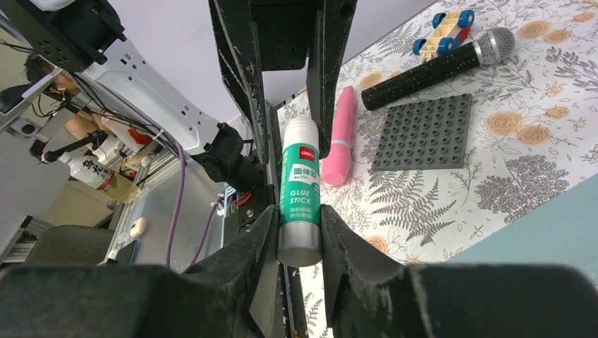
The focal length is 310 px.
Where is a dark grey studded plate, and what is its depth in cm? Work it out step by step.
Pixel: (422, 144)
Endpoints: (382, 133), (468, 130)
Apparent size = sqrt((468 - 382)^2 + (133 - 130)^2) = 86 px
Real size: about 12.6 cm
Depth = focal length * real size / apparent size = 310 * 12.6 / 86 = 45.4 cm
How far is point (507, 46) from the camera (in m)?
0.424
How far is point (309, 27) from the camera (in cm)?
19.4
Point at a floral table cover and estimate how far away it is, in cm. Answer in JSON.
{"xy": [422, 213], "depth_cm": 38.7}
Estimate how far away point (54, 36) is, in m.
0.348
